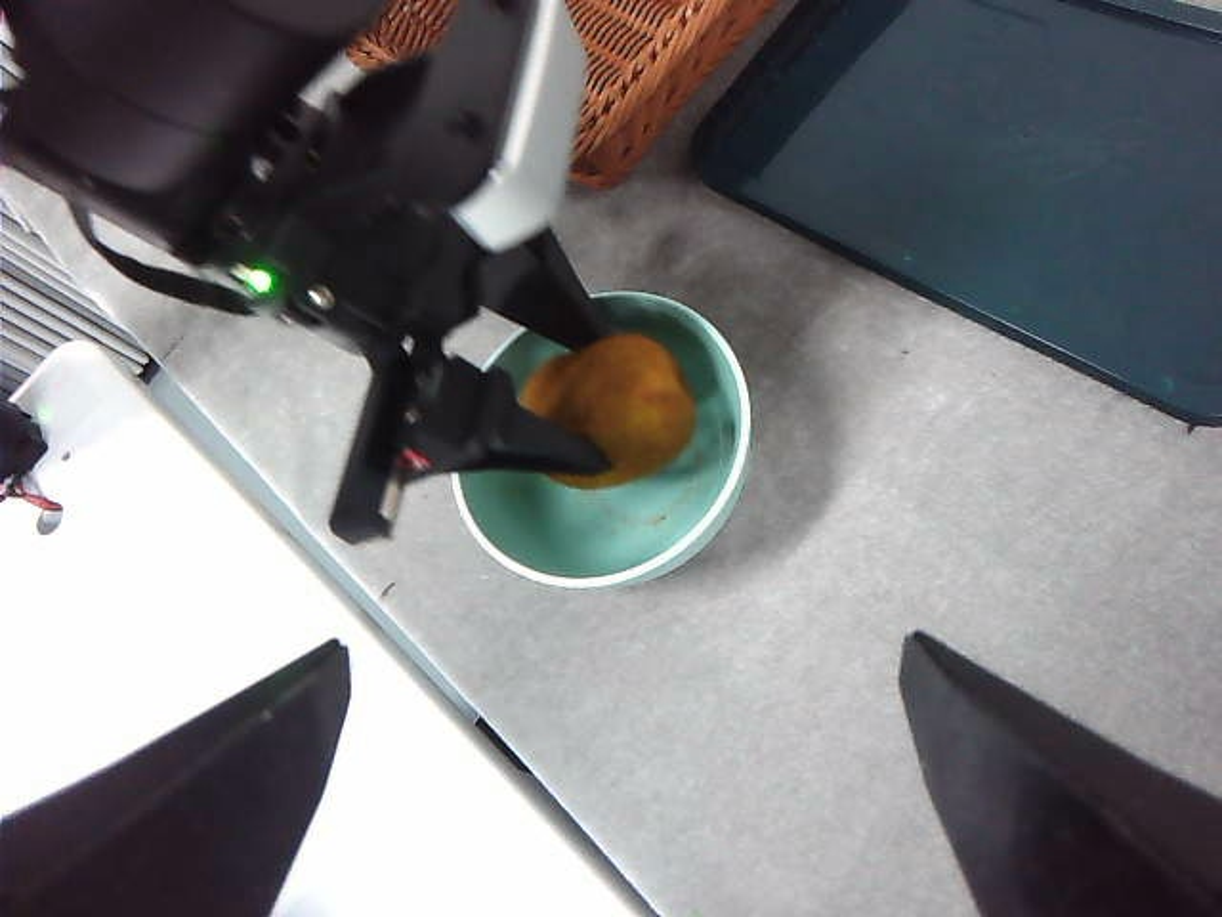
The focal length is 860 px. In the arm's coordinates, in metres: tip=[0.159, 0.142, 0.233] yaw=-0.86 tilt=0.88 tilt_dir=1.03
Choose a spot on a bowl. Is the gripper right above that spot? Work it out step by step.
Bowl: pixel (711, 512)
Where the gripper would land: (841, 789)
Offset right in the picture ≈ -0.025 m
Offset up in the picture ≈ 0.082 m
Picture right, in the arm's axes = (cos(yaw), sin(yaw)) = (cos(-0.86), sin(-0.86)) = (0.652, -0.758)
Picture up, in the arm's axes = (-sin(yaw), cos(yaw)) = (0.758, 0.652)
Move = offset right × picture right + offset up × picture up = -0.025 × (0.652, -0.758) + 0.082 × (0.758, 0.652) = (0.046, 0.072) m
New position = tip + move = (0.159, 0.142) + (0.046, 0.072) = (0.205, 0.214) m
Distance to move = √(0.046² + 0.072²) = 0.085 m
Lined up (within 0.02 m)? 0.085 ≥ 0.02, so no
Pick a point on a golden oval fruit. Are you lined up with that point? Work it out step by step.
Golden oval fruit: pixel (621, 411)
Where the gripper would land: (841, 789)
Offset right in the picture ≈ -0.053 m
Offset up in the picture ≈ 0.118 m
Picture right, in the arm's axes = (cos(yaw), sin(yaw)) = (cos(-0.86), sin(-0.86)) = (0.652, -0.758)
Picture up, in the arm's axes = (-sin(yaw), cos(yaw)) = (0.758, 0.652)
Move = offset right × picture right + offset up × picture up = -0.053 × (0.652, -0.758) + 0.118 × (0.758, 0.652) = (0.055, 0.117) m
New position = tip + move = (0.159, 0.142) + (0.055, 0.117) = (0.214, 0.259) m
Distance to move = √(0.055² + 0.117²) = 0.129 m
Lined up (within 0.02 m)? 0.129 ≥ 0.02, so no
